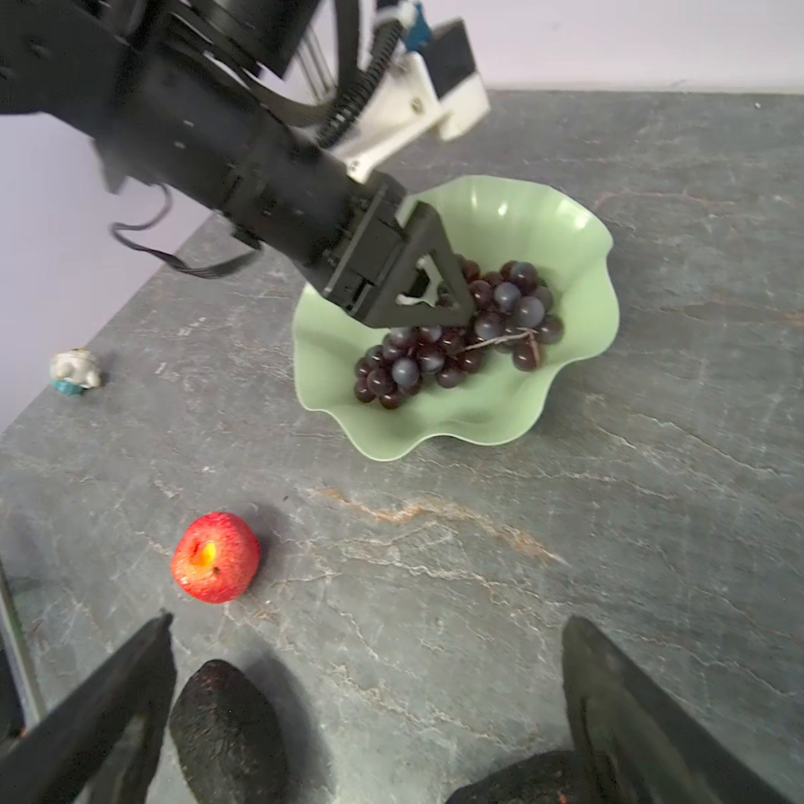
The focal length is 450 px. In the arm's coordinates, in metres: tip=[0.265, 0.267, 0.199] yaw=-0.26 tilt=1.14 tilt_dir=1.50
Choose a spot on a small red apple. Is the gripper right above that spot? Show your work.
Small red apple: pixel (218, 551)
Going straight down, the gripper lands at: (498, 701)
Offset right in the picture ≈ -0.160 m
Offset up in the picture ≈ 0.081 m
Picture right, in the arm's axes = (cos(yaw), sin(yaw)) = (cos(-0.26), sin(-0.26)) = (0.966, -0.257)
Picture up, in the arm's axes = (-sin(yaw), cos(yaw)) = (0.257, 0.966)
Move = offset right × picture right + offset up × picture up = -0.160 × (0.966, -0.257) + 0.081 × (0.257, 0.966) = (-0.134, 0.119) m
Goal = tip + move = (0.265, 0.267) + (-0.134, 0.119) = (0.131, 0.386) m
Distance to move = √((-0.134)² + 0.119²) = 0.179 m
Lined up (within 0.02 m)? 0.179 ≥ 0.02, so no
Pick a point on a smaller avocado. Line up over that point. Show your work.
Smaller avocado: pixel (227, 735)
Going straight down, the gripper lands at: (498, 701)
Offset right in the picture ≈ -0.134 m
Offset up in the picture ≈ -0.012 m
Picture right, in the arm's axes = (cos(yaw), sin(yaw)) = (cos(-0.26), sin(-0.26)) = (0.966, -0.257)
Picture up, in the arm's axes = (-sin(yaw), cos(yaw)) = (0.257, 0.966)
Move = offset right × picture right + offset up × picture up = -0.134 × (0.966, -0.257) + (-0.012) × (0.257, 0.966) = (-0.133, 0.023) m
Goal = tip + move = (0.265, 0.267) + (-0.133, 0.023) = (0.132, 0.290) m
Distance to move = √((-0.133)² + 0.023²) = 0.135 m
Lined up before moving (within 0.02 m)? 0.135 ≥ 0.02, so no
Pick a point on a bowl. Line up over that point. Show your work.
Bowl: pixel (508, 219)
Going straight down, the gripper lands at: (498, 701)
Offset right in the picture ≈ 0.069 m
Offset up in the picture ≈ 0.285 m
Picture right, in the arm's axes = (cos(yaw), sin(yaw)) = (cos(-0.26), sin(-0.26)) = (0.966, -0.257)
Picture up, in the arm's axes = (-sin(yaw), cos(yaw)) = (0.257, 0.966)
Move = offset right × picture right + offset up × picture up = 0.069 × (0.966, -0.257) + 0.285 × (0.257, 0.966) = (0.140, 0.258) m
Goal = tip + move = (0.265, 0.267) + (0.140, 0.258) = (0.405, 0.525) m
Distance to move = √(0.140² + 0.258²) = 0.294 m
Lined up before moving (within 0.02 m)? 0.294 ≥ 0.02, so no
